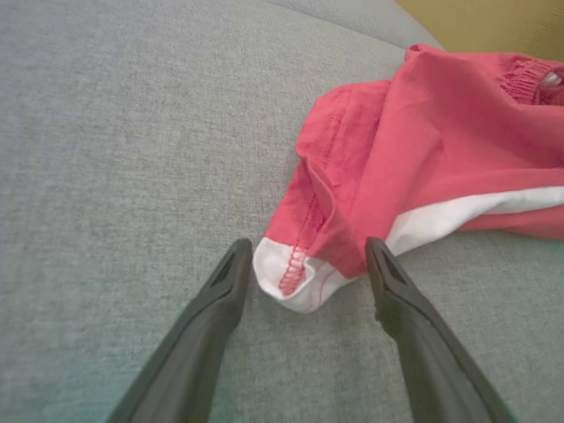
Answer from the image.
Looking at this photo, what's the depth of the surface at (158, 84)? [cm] Relative to the camera, the surface at (158, 84) sits at a depth of 14.1 cm.
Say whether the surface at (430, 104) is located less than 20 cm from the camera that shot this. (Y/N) Y
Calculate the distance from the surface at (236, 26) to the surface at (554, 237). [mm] As the crow flies, the surface at (236, 26) to the surface at (554, 237) is 261 mm.
